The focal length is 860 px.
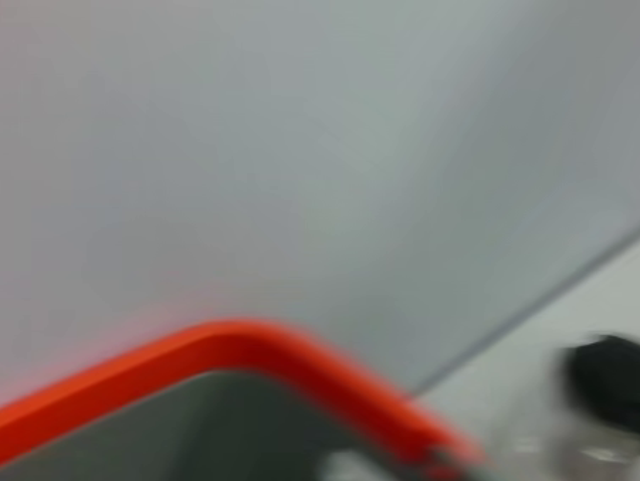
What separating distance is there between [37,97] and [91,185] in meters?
0.048

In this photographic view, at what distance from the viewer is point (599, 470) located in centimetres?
54.0

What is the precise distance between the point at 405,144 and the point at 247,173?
129mm

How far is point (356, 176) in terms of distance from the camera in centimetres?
47.8

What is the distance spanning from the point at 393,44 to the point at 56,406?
237 mm

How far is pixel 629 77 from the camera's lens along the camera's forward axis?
695mm

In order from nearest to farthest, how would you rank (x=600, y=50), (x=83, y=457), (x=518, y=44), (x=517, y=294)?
(x=83, y=457) → (x=518, y=44) → (x=600, y=50) → (x=517, y=294)

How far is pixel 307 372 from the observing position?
0.421 metres

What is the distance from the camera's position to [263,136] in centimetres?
39.9

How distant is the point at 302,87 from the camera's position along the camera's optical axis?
0.402 m

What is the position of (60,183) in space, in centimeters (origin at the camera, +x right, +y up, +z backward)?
(-9.8, 2.2, -32.6)

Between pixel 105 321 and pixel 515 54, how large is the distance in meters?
0.307

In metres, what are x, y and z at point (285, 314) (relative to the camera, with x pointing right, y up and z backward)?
(-0.019, -0.042, -0.492)

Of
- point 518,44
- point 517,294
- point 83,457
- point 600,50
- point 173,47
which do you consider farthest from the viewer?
point 517,294

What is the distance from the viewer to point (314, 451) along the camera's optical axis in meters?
0.396

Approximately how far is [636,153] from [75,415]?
589 millimetres

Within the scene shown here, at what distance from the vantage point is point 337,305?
1.745 ft

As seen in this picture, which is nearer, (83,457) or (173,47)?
(173,47)

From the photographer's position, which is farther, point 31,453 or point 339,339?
point 339,339

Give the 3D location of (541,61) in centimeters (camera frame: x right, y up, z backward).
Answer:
(14.4, 11.7, -57.3)

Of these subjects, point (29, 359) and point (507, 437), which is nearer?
point (29, 359)

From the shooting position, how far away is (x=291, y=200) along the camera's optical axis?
1.451 feet

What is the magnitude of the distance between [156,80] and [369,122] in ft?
0.506
